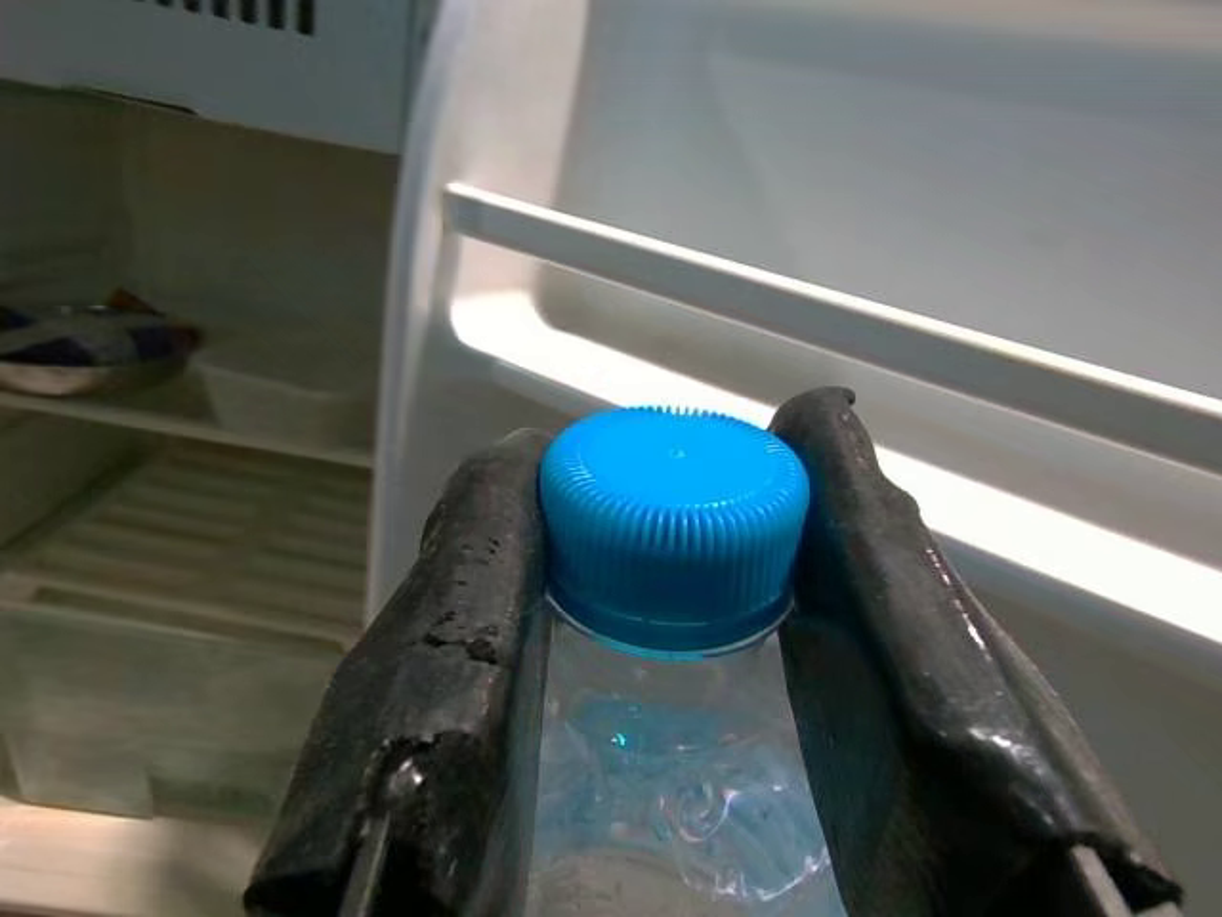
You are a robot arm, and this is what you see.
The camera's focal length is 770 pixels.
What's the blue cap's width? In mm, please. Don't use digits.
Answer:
twenty-six millimetres
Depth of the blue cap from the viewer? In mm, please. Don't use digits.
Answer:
seventy-two millimetres
